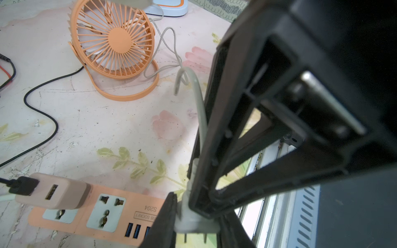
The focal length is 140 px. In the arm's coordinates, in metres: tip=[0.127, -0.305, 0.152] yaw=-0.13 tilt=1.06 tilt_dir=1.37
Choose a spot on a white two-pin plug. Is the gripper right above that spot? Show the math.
White two-pin plug: pixel (191, 221)
Going straight down, the gripper lands at: (196, 199)
Error right in the picture ≈ -0.005 m
Error up in the picture ≈ -0.012 m
Picture right, in the arm's axes = (cos(yaw), sin(yaw)) = (cos(-0.13), sin(-0.13)) = (0.992, -0.130)
Picture up, in the arm's axes = (-sin(yaw), cos(yaw)) = (0.130, 0.992)
Move = error right × picture right + error up × picture up = -0.005 × (0.992, -0.130) + (-0.012) × (0.130, 0.992) = (-0.007, -0.011) m
New position = tip + move = (0.127, -0.305) + (-0.007, -0.011) = (0.120, -0.316) m
Length of the move = √((-0.007)² + (-0.011)²) = 0.013 m
Lined up (within 0.02 m)? 0.013 < 0.02, so yes
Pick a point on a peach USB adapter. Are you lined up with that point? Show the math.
Peach USB adapter: pixel (53, 191)
Going straight down, the gripper lands at: (196, 199)
Error right in the picture ≈ -0.133 m
Error up in the picture ≈ 0.012 m
Picture right, in the arm's axes = (cos(yaw), sin(yaw)) = (cos(-0.13), sin(-0.13)) = (0.992, -0.130)
Picture up, in the arm's axes = (-sin(yaw), cos(yaw)) = (0.130, 0.992)
Move = error right × picture right + error up × picture up = -0.133 × (0.992, -0.130) + 0.012 × (0.130, 0.992) = (-0.130, 0.029) m
New position = tip + move = (0.127, -0.305) + (-0.130, 0.029) = (-0.003, -0.276) m
Length of the move = √((-0.130)² + 0.029²) = 0.133 m
Lined up (within 0.02 m)? 0.133 ≥ 0.02, so no
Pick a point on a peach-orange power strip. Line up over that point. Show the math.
Peach-orange power strip: pixel (131, 201)
Going straight down, the gripper lands at: (196, 199)
Error right in the picture ≈ -0.070 m
Error up in the picture ≈ 0.007 m
Picture right, in the arm's axes = (cos(yaw), sin(yaw)) = (cos(-0.13), sin(-0.13)) = (0.992, -0.130)
Picture up, in the arm's axes = (-sin(yaw), cos(yaw)) = (0.130, 0.992)
Move = error right × picture right + error up × picture up = -0.070 × (0.992, -0.130) + 0.007 × (0.130, 0.992) = (-0.069, 0.016) m
New position = tip + move = (0.127, -0.305) + (-0.069, 0.016) = (0.058, -0.289) m
Length of the move = √((-0.069)² + 0.016²) = 0.071 m
Lined up to begin with (within 0.02 m)? 0.071 ≥ 0.02, so no
